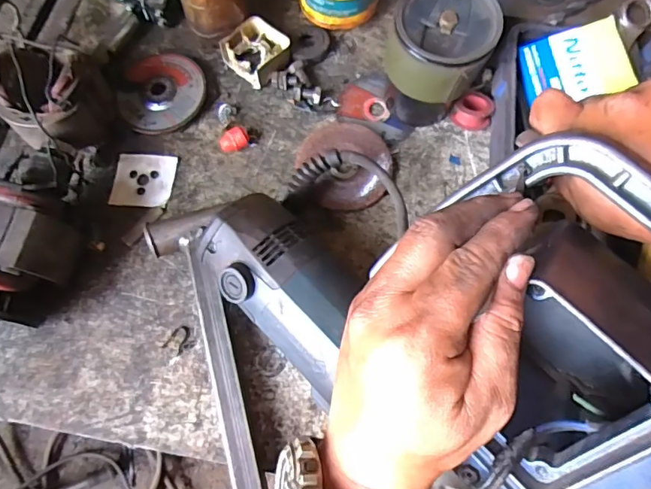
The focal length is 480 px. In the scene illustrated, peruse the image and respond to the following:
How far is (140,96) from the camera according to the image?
48.6 centimetres

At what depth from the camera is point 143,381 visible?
0.404 m

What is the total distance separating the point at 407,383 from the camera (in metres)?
0.198

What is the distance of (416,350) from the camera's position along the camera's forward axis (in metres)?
0.194

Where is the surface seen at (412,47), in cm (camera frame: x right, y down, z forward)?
(6.9, -15.8, 38.9)

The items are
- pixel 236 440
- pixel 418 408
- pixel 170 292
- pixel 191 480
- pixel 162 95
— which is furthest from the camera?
pixel 191 480

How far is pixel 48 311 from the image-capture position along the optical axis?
0.399 metres

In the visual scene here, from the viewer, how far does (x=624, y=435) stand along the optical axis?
0.237 metres

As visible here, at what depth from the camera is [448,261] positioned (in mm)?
215

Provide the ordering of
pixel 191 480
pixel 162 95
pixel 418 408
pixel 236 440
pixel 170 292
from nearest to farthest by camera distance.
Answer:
pixel 418 408 < pixel 236 440 < pixel 170 292 < pixel 162 95 < pixel 191 480

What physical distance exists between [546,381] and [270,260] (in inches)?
8.11

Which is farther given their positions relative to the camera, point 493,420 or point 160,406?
point 160,406

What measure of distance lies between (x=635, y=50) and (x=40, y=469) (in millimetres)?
834

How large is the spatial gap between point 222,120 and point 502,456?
0.372 meters

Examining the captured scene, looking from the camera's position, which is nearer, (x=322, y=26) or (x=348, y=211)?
(x=348, y=211)

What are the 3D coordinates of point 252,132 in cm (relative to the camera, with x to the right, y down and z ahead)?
(-7.4, -11.2, 48.2)

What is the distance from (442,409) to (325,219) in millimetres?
279

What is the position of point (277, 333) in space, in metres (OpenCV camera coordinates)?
(-0.035, 0.064, 0.349)

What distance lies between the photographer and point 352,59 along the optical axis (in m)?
0.512

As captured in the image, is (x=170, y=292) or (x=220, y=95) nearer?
(x=170, y=292)

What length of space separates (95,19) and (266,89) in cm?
21.1

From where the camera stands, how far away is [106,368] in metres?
0.403

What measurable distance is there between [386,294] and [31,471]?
26.09 inches
